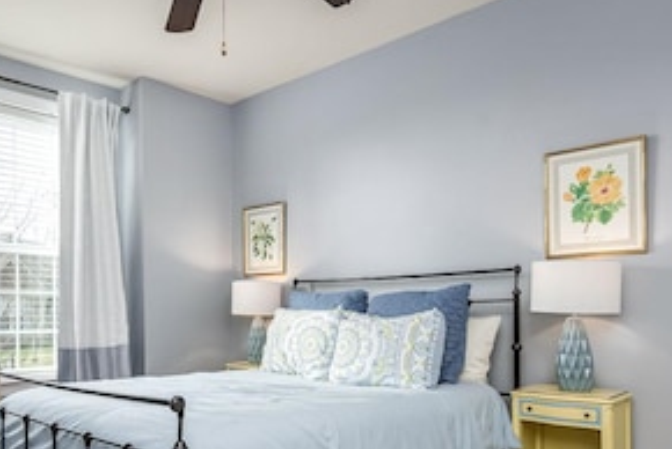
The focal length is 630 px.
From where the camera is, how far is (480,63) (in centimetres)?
386

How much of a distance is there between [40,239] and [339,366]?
7.48 ft

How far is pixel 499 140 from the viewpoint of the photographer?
373cm

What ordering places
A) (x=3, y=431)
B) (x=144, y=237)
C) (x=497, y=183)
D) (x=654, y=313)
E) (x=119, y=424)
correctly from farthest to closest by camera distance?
1. (x=144, y=237)
2. (x=497, y=183)
3. (x=654, y=313)
4. (x=3, y=431)
5. (x=119, y=424)

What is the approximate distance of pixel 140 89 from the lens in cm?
452

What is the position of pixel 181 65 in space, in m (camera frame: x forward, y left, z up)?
(4.39, 1.08, 1.06)

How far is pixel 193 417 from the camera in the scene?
2.06 metres

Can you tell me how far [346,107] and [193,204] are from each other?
4.37ft

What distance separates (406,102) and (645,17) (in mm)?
1259

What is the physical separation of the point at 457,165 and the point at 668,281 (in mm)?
1249

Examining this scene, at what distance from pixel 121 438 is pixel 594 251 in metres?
2.46

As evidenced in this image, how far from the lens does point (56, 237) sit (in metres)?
4.07

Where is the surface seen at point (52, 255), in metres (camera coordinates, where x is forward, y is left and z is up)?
(4.06, 1.96, -0.21)

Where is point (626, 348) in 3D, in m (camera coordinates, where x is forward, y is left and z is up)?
(3.18, -1.34, -0.62)

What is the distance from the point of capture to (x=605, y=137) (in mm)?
3391

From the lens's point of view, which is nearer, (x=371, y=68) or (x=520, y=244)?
(x=520, y=244)

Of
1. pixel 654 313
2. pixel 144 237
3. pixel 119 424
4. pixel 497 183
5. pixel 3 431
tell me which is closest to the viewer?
pixel 119 424

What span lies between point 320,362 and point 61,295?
75.1 inches

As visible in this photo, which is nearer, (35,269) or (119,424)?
(119,424)

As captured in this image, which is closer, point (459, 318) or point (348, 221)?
point (459, 318)

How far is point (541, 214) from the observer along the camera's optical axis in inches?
138

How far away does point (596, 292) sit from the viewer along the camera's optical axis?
2.94 metres

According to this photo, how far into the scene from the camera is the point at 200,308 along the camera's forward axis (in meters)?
4.72
